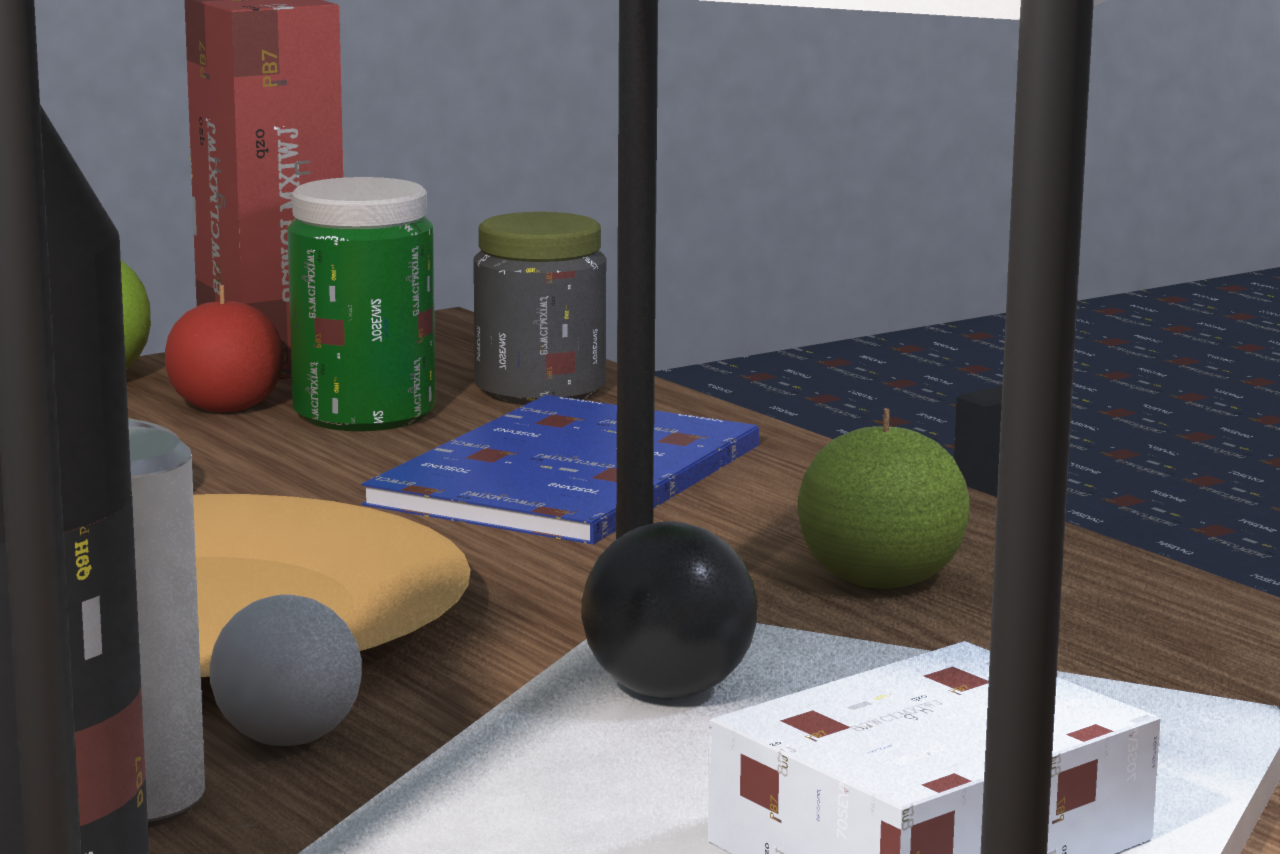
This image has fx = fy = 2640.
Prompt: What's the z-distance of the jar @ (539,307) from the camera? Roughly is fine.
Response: Measured from the camera, the jar @ (539,307) is 1437 mm away.

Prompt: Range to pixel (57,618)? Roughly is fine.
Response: Pixel (57,618) is at a depth of 716 mm.

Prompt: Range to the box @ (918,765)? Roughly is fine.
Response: Seen from the camera, the box @ (918,765) lies at a depth of 830 mm.

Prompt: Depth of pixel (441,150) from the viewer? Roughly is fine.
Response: Looking through the camera, pixel (441,150) is about 4454 mm away.

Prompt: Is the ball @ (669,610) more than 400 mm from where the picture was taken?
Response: Yes

